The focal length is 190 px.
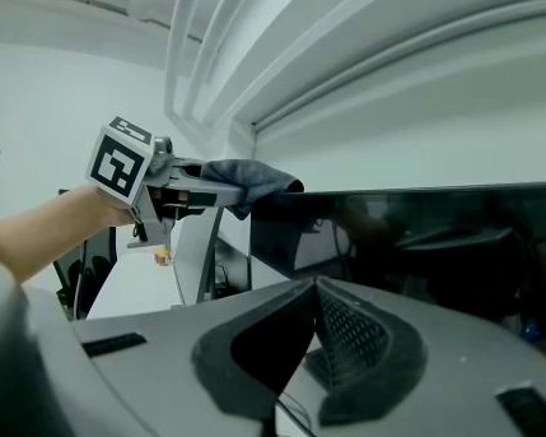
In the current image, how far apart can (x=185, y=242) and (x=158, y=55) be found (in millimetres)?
2232

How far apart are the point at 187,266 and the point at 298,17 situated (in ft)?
3.327

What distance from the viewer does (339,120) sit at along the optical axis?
67.5 centimetres

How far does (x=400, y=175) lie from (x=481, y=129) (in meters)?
0.258

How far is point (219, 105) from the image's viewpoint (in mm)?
1445

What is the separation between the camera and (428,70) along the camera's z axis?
1.115ft

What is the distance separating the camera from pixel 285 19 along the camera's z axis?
56.1 cm

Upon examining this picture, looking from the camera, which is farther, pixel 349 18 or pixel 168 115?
pixel 168 115

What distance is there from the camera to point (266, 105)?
103.3 centimetres

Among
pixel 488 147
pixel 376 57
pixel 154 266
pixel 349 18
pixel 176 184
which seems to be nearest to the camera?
pixel 176 184

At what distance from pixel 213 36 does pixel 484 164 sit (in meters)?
1.246

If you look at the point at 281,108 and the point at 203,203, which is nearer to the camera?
the point at 203,203

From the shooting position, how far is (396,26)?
32.5 cm

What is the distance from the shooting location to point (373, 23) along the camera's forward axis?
34.7 centimetres

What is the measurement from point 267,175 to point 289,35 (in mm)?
841

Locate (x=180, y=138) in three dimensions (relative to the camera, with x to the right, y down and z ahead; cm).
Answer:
(-98.2, -77.5, 184.5)

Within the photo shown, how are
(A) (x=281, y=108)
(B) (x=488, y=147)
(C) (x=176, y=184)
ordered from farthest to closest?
(A) (x=281, y=108) > (B) (x=488, y=147) > (C) (x=176, y=184)

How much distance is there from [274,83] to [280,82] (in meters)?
0.035

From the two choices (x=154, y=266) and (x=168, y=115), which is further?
(x=168, y=115)

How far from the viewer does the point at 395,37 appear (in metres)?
0.369

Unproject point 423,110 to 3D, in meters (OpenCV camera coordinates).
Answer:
(0.419, -0.301, 0.381)

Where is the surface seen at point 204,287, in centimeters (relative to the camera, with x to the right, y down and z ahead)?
(-16.2, 16.1, 45.6)

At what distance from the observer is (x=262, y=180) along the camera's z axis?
26.0 cm
